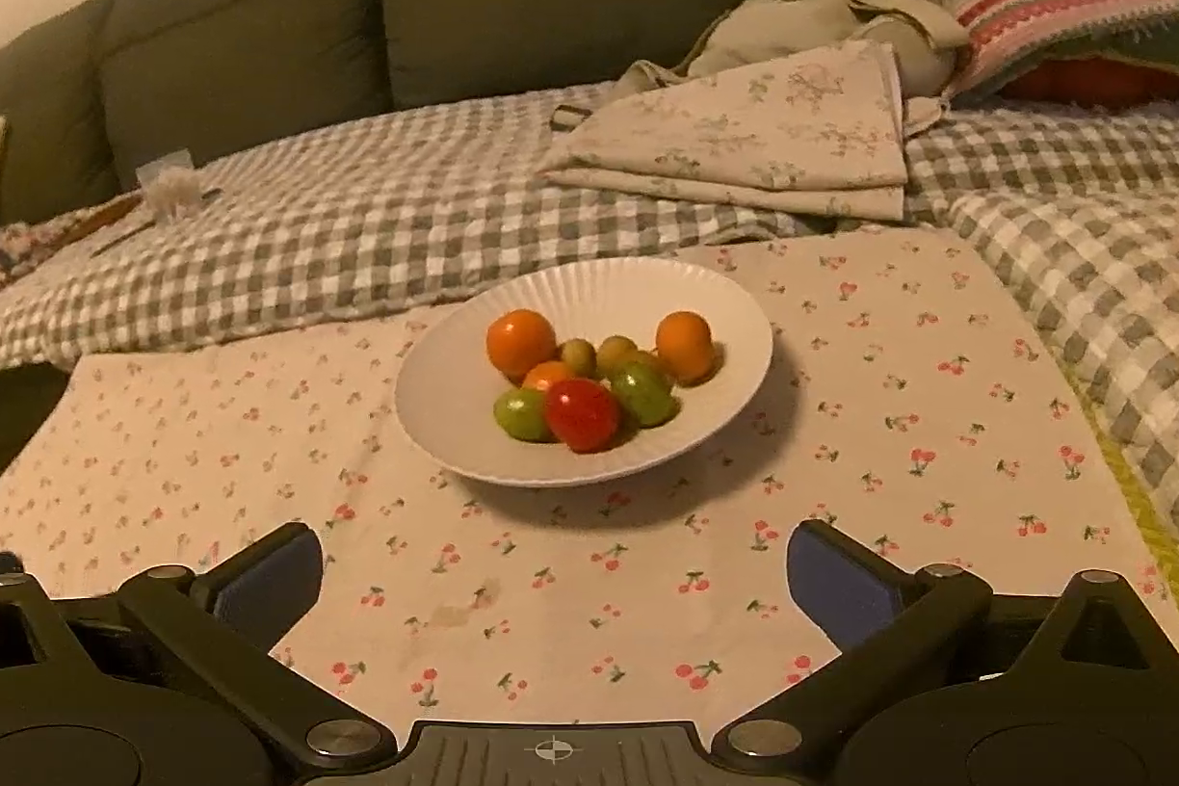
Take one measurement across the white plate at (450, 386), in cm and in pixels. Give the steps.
Real size ≈ 21.0 cm
Opposite edges: (398, 419), (769, 326)
Size in pixels = √((769 − 398)² + (419 − 326)²) = 382 px
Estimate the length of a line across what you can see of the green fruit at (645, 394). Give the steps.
Real size ≈ 3.7 cm
Opposite edges: (619, 368), (670, 418)
Size in pixels = √((670 − 619)² + (418 − 368)²) = 71 px
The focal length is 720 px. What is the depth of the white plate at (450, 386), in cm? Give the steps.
Distance = focal length × real size / size in pixels = 720 × 21.0 / 382 = 39.6 cm
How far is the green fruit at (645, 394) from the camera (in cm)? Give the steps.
Distance = focal length × real size / size in pixels = 720 × 3.7 / 71 = 37.5 cm
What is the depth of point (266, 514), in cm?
39.4
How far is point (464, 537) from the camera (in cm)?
35.6
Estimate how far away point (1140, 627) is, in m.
0.061
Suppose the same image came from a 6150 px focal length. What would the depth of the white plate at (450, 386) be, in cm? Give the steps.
Distance = focal length × real size / size in pixels = 6150 × 21.0 / 382 = 338.1 cm
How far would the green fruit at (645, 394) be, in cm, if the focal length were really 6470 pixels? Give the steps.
Distance = focal length × real size / size in pixels = 6470 × 3.7 / 71 = 337.2 cm
